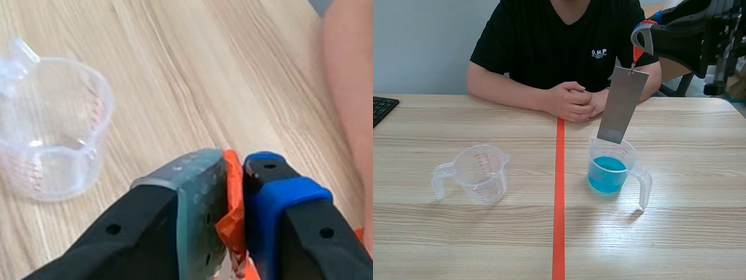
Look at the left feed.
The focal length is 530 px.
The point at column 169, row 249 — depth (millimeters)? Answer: The depth is 101mm.
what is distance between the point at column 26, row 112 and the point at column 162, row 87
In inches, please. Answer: I'd say 5.7in.
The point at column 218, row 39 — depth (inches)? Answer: 24.2in, roughly.
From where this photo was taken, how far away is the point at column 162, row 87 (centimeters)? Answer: The camera is 55.5cm from the point at column 162, row 87.
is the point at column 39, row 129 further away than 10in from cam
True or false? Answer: true
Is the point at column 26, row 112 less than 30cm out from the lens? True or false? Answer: false
